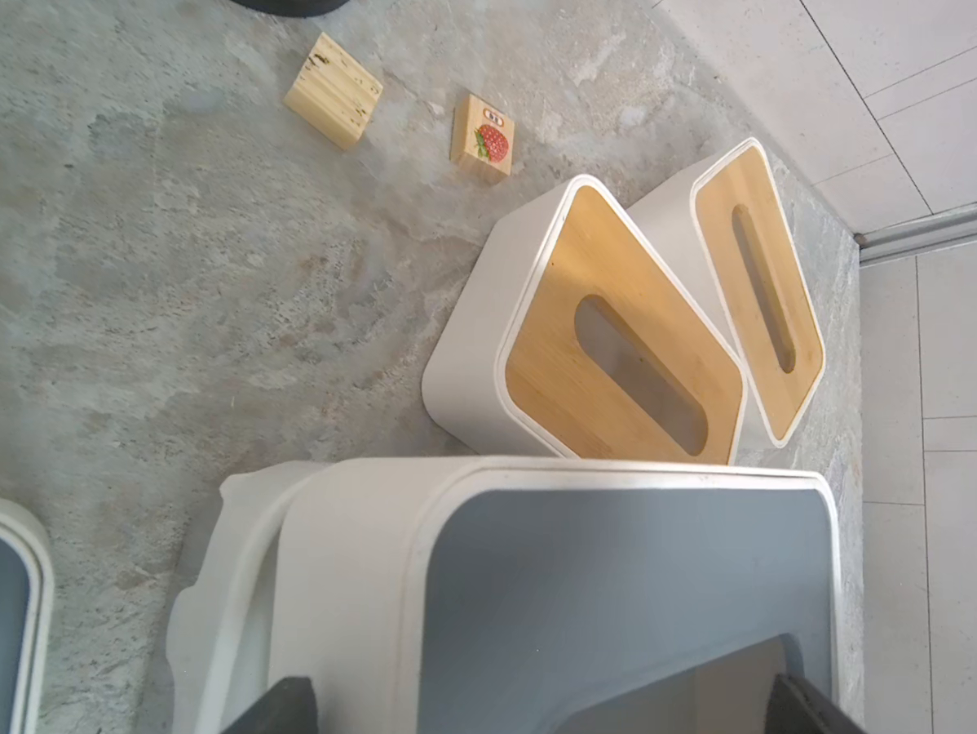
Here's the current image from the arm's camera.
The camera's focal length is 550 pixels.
What advance is still needed to bring the fingertips level with the plain wooden block at pixel column 333, row 94, in cm?
18.7 centimeters
For the fingers to point straight at the plain wooden block at pixel column 333, row 94, how much horizontal and vertical travel is needed, in cm?
left: 8.7 centimeters, up: 8.6 centimeters
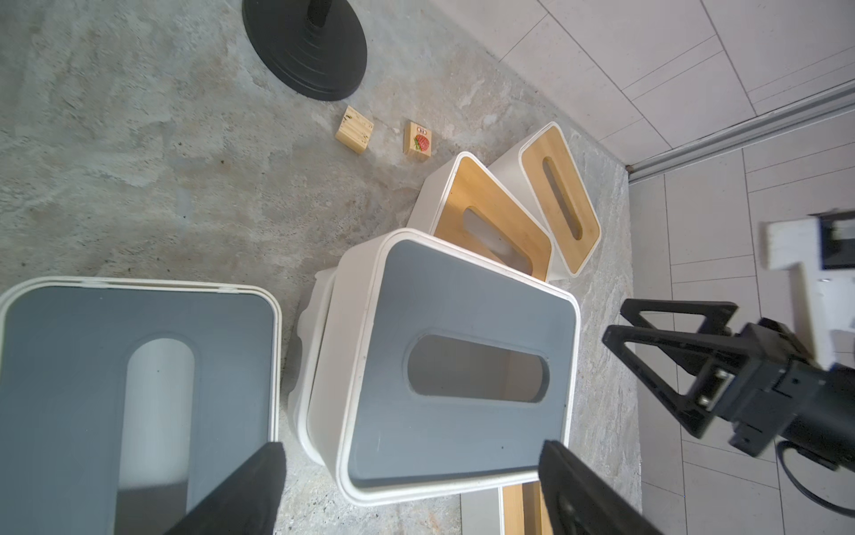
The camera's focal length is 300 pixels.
What advance is still needed to bring the fingertips level with the round black stand at pixel column 307, row 36, in cm?
27.5 centimeters
For the fingers to point straight at the plain wooden block at pixel column 354, row 130, how much horizontal and vertical travel is needed, in cm?
left: 5.9 centimeters, up: 7.9 centimeters
